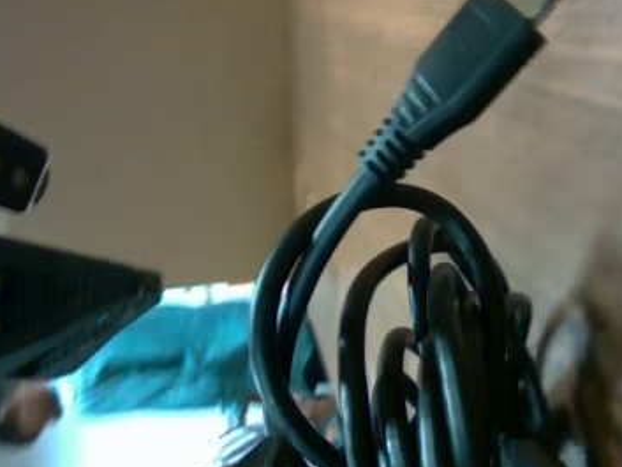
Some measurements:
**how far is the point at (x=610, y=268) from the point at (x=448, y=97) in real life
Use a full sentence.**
In the real scene, the point at (x=448, y=97) and the point at (x=610, y=268) are separated by 8.7 centimeters, point to point.

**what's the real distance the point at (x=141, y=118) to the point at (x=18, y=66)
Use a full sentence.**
From the point at (x=141, y=118) to the point at (x=18, y=66) it is 15.3 centimeters.

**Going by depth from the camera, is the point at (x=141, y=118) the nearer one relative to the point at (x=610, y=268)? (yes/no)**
No.

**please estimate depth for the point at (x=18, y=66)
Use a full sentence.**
Measured from the camera, the point at (x=18, y=66) is 78.7 centimeters away.

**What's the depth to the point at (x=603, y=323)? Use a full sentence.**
From the lens, the point at (x=603, y=323) is about 15.2 centimeters away.

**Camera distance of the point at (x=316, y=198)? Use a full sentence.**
From where the picture was taken, the point at (x=316, y=198) is about 67.1 centimeters away.

